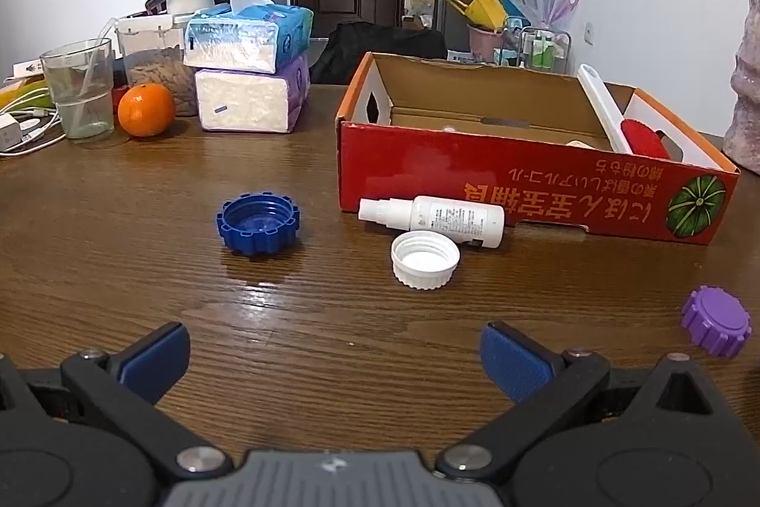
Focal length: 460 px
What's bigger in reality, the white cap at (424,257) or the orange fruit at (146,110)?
the orange fruit
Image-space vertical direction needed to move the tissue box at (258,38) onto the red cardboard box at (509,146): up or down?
down
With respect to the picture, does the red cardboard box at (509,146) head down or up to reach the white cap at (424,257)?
down
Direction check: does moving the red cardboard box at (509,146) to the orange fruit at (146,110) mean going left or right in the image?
left
